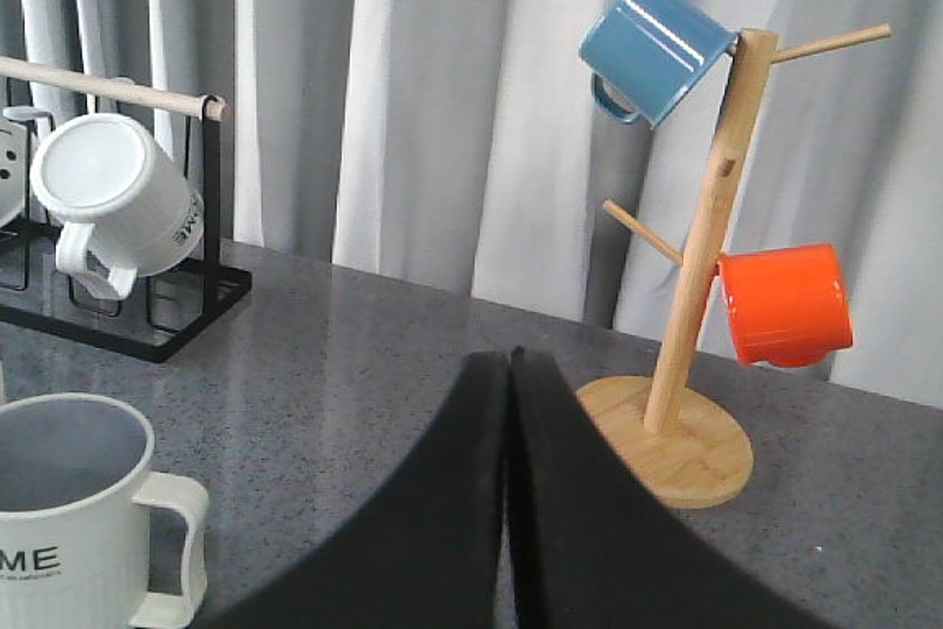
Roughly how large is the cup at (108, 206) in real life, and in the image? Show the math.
Physical size ≈ 11.5 cm
Edge pixels: (51, 135), (160, 271)
Size in the image = sqrt((160 - 51)^2 + (271 - 135)^2) = 174 px
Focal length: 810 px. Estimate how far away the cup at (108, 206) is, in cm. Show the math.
Distance = focal length * physical size / size in the image = 810 * 11.5 / 174 = 53.5 cm
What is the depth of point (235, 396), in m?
0.556
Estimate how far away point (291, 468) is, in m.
0.497
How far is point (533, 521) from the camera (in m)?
0.078
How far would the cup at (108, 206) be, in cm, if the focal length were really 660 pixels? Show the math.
Distance = focal length * physical size / size in the image = 660 * 11.5 / 174 = 43.6 cm
